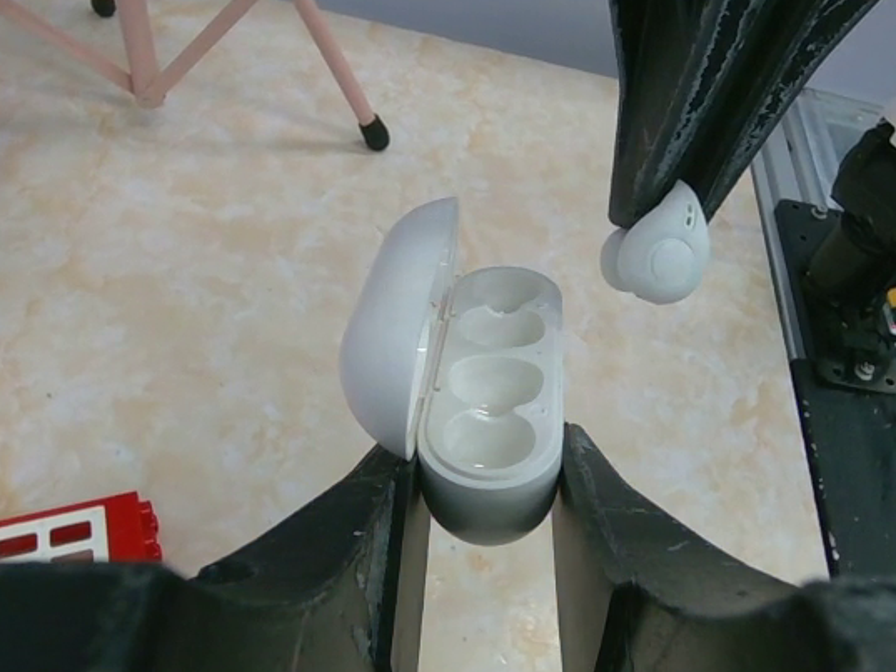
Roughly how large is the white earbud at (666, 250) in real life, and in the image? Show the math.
Actual size: about 1.9 cm
Opposite edges: (619, 289), (705, 220)
Apparent size = sqrt((705 - 619)^2 + (289 - 220)^2) = 110 px
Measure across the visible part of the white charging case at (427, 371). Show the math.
Actual size: about 3.8 cm
Opposite edges: (341, 371), (561, 371)
Apparent size = 561 - 341 = 220 px
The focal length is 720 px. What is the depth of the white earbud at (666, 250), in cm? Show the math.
Depth = focal length * actual size / apparent size = 720 * 1.9 / 110 = 12.4 cm
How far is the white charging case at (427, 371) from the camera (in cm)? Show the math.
Depth = focal length * actual size / apparent size = 720 * 3.8 / 220 = 12.4 cm
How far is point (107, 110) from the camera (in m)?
0.551
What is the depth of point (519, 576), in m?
0.387
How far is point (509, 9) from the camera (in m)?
0.721
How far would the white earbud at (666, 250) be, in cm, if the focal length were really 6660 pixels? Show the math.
Depth = focal length * actual size / apparent size = 6660 * 1.9 / 110 = 115.0 cm
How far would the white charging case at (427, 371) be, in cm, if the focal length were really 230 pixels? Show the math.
Depth = focal length * actual size / apparent size = 230 * 3.8 / 220 = 4.0 cm
